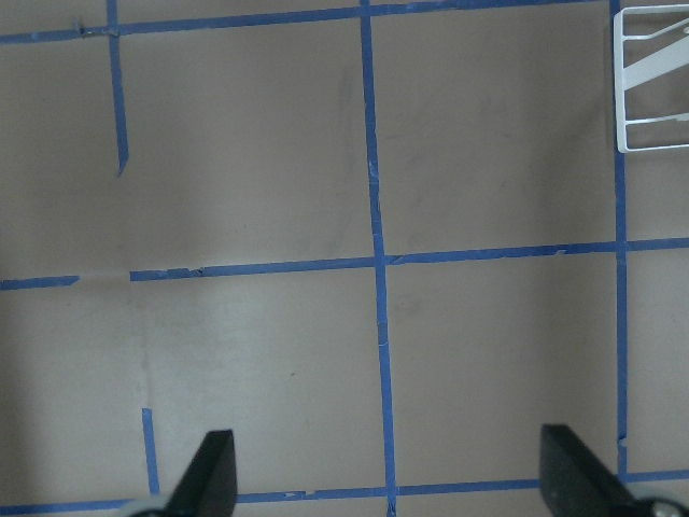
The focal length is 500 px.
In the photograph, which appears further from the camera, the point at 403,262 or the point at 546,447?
the point at 403,262

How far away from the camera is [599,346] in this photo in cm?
49.9

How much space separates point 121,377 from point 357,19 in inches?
16.68

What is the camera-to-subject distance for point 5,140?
1.604 ft

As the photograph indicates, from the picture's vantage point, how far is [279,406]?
0.510m

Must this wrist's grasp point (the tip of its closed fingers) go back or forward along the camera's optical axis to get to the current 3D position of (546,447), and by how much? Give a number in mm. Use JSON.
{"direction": "back", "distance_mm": 20}

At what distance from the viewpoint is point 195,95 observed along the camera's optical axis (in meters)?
0.483

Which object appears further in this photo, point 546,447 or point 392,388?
point 392,388

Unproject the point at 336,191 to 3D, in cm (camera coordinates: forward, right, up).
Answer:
(48.9, -1.0, 6.6)

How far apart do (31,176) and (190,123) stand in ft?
0.546

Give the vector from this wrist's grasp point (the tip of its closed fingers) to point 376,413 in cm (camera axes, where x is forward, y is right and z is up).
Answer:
(34.9, 1.8, -9.9)

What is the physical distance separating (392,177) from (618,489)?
15.69 inches

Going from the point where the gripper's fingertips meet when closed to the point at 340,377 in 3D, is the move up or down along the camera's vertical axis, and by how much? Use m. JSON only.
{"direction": "down", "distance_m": 0.063}

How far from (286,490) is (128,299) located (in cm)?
25.4

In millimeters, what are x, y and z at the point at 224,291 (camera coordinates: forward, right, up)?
(500, -122, -33)

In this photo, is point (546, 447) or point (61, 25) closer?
point (546, 447)

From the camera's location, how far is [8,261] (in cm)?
50.0

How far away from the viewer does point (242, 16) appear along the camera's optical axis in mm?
475

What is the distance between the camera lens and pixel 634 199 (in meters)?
0.485

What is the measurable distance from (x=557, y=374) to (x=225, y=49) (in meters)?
0.456

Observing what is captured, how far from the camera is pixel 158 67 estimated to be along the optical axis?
0.481 meters

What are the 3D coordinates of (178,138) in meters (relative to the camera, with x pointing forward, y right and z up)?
(0.487, -0.164, 0.117)

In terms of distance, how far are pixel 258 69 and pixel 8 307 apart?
0.347 metres

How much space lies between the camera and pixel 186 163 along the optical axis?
1.603 feet

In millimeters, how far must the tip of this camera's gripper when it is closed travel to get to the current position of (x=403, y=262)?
341
